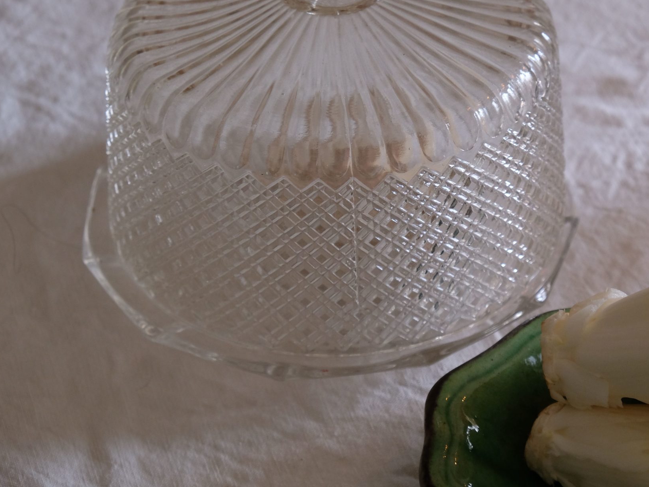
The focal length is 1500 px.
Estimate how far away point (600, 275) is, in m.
0.654
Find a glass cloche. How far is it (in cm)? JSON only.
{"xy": [328, 147], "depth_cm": 56.7}
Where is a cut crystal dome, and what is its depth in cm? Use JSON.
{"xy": [331, 45], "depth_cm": 59.1}
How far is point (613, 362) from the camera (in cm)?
51.4
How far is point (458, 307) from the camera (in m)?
0.609
